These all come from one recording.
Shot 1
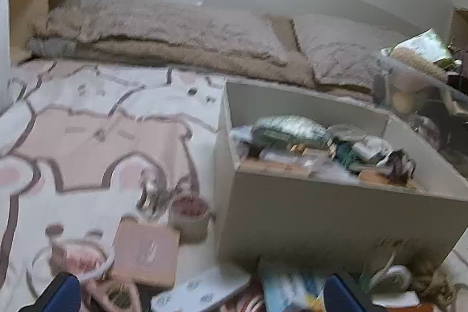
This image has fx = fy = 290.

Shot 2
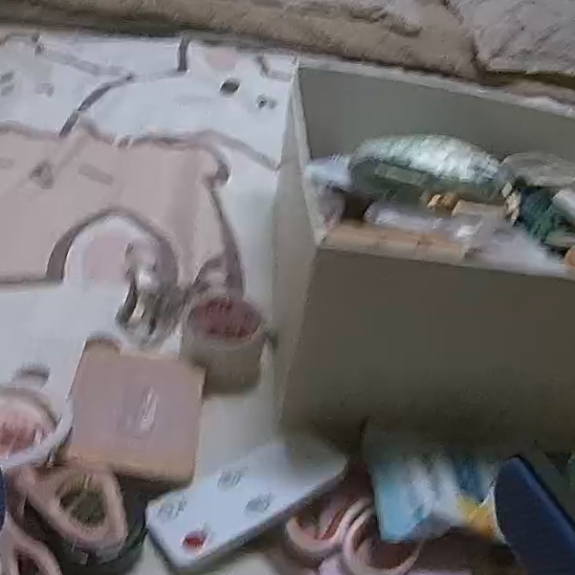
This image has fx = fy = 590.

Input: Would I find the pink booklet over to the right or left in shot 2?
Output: left
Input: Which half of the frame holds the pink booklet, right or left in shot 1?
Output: left
